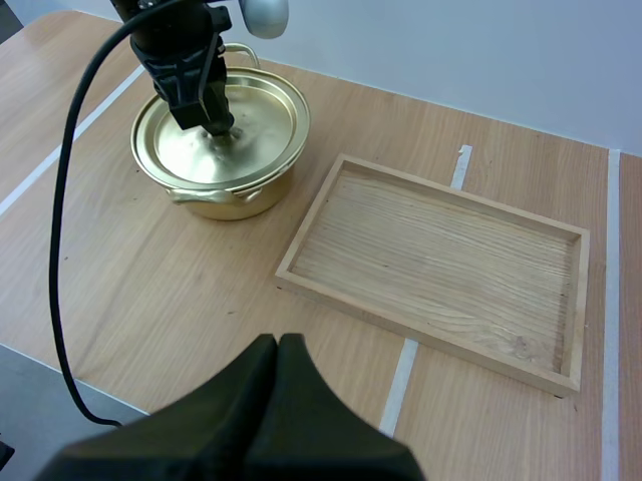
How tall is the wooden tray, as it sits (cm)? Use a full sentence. The wooden tray rises 2.5 cm from the table.
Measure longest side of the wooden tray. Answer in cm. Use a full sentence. The object referred to as the wooden tray is roughly 26.1 cm long.
